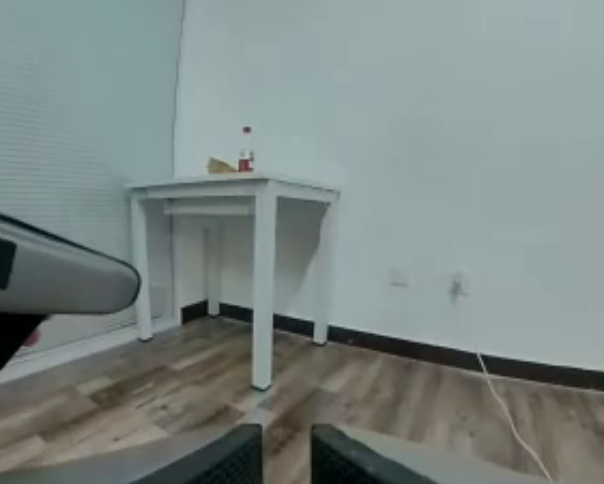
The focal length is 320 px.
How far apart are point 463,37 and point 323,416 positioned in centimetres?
155.3

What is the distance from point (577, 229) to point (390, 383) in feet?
3.080

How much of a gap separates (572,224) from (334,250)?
1.012 metres

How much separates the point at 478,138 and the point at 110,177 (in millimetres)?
1574

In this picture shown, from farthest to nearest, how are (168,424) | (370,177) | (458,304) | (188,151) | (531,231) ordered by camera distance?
(188,151) → (370,177) → (458,304) → (531,231) → (168,424)

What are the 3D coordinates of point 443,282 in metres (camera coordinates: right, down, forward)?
(0.599, 0.167, 1.305)

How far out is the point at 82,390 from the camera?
926 mm

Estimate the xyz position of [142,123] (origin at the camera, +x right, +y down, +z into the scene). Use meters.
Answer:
(-0.768, -0.587, 1.447)

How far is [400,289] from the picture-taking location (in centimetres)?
139.2

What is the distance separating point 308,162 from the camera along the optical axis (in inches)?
61.53

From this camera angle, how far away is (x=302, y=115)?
1.558m

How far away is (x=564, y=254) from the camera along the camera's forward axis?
1.071m

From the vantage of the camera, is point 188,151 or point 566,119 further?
point 188,151

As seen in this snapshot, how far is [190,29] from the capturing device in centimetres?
157.1

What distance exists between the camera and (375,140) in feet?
4.607

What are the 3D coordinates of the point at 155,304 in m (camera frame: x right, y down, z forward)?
(-0.764, 0.321, 1.578)

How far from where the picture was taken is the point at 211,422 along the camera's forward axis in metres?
0.858

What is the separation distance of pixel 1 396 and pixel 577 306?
2.135m

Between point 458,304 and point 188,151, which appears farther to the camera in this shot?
point 188,151

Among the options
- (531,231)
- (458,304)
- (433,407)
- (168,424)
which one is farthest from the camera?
(458,304)

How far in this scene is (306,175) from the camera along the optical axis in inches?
61.84

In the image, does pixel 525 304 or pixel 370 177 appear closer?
pixel 525 304

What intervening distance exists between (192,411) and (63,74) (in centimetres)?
138.6
